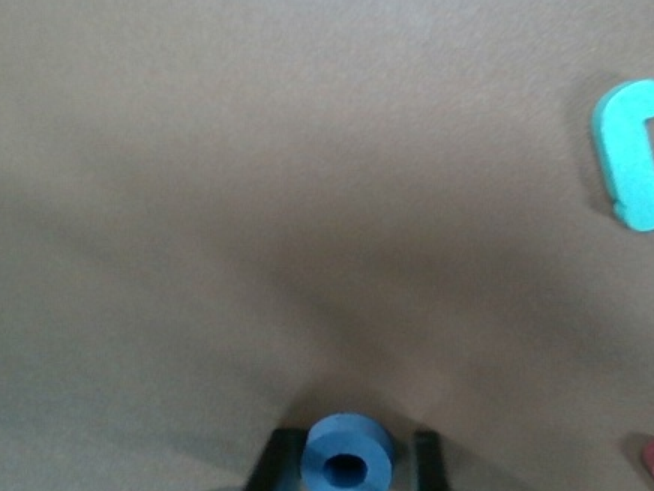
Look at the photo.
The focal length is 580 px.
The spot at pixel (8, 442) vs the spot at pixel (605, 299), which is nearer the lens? The spot at pixel (605, 299)
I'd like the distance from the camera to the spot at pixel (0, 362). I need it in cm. Approx. 16.3 cm
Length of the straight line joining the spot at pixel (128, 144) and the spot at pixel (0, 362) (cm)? Approx. 7.1 cm
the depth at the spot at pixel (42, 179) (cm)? Approx. 14.7 cm
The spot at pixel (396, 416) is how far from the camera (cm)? Approx. 15.3 cm
